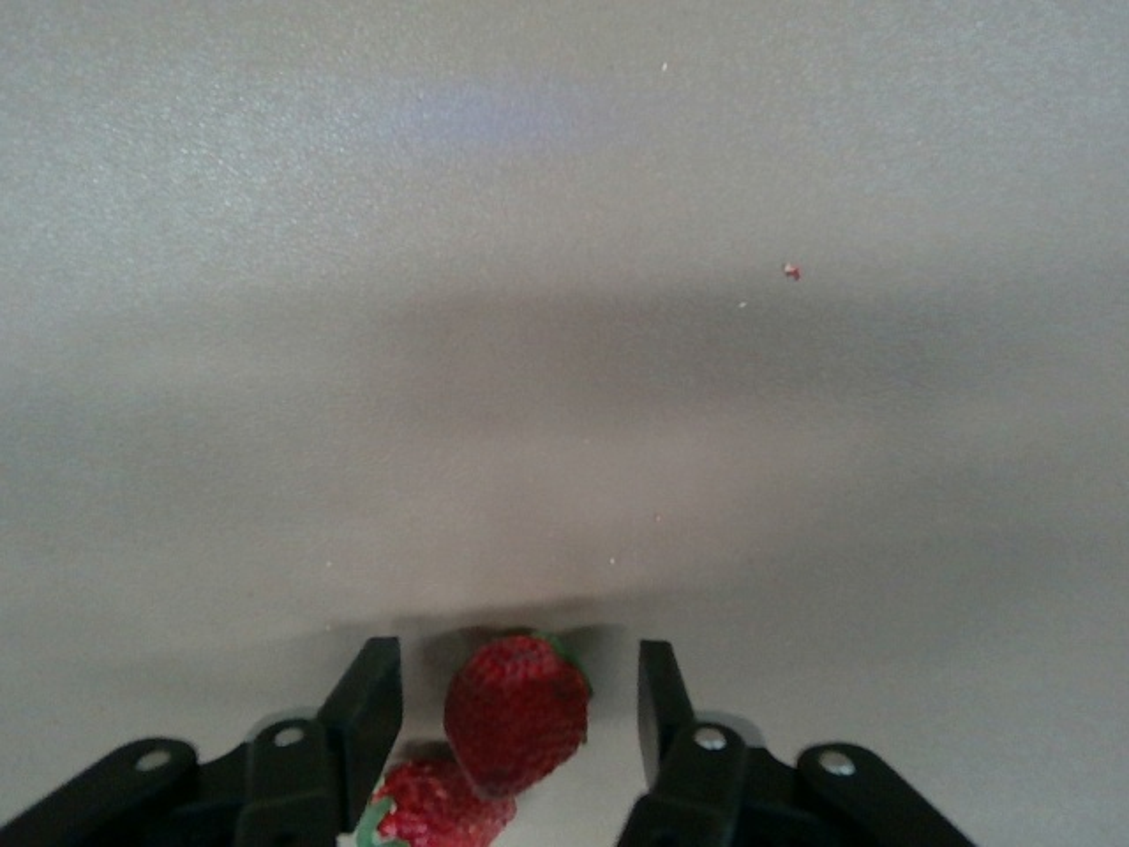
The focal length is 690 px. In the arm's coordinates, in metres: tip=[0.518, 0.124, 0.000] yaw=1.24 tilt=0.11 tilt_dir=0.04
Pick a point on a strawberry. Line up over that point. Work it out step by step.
Strawberry: pixel (515, 715)
Going straight down, the gripper lands at: (524, 674)
Offset right in the picture: about -0.001 m
Offset up in the picture: about 0.003 m
Picture right, in the arm's axes = (cos(yaw), sin(yaw)) = (cos(1.24), sin(1.24)) = (0.325, 0.946)
Picture up, in the arm's axes = (-sin(yaw), cos(yaw)) = (-0.946, 0.325)
Move = offset right * picture right + offset up * picture up = -0.001 * (0.325, 0.946) + 0.003 * (-0.946, 0.325) = (-0.003, 0.000) m
New position = tip + move = (0.518, 0.124) + (-0.003, 0.000) = (0.515, 0.124) m
Distance to move = sqrt((-0.003)^2 + 0.000^2) = 0.003 m
Lined up before moving (within 0.02 m)? 0.003 < 0.02, so yes
